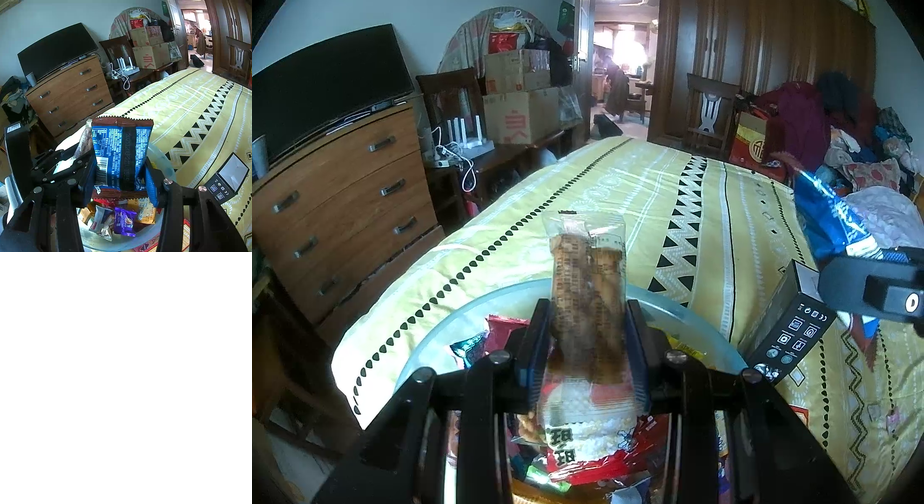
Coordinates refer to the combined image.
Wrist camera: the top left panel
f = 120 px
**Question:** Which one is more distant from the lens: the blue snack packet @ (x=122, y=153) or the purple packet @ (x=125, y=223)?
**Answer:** That would be the purple packet.

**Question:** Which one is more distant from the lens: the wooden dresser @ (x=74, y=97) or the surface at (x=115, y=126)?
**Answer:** That would be the wooden dresser @ (x=74, y=97).

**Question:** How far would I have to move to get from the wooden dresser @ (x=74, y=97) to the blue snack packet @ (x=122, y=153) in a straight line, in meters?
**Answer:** The distance is about 1.081 m.

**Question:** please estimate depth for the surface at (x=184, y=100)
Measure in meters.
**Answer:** Close to 0.612 m.

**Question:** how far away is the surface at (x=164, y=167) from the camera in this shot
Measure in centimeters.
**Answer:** Around 28.2 cm.

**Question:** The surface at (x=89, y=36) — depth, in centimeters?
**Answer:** It's about 100.6 cm away.

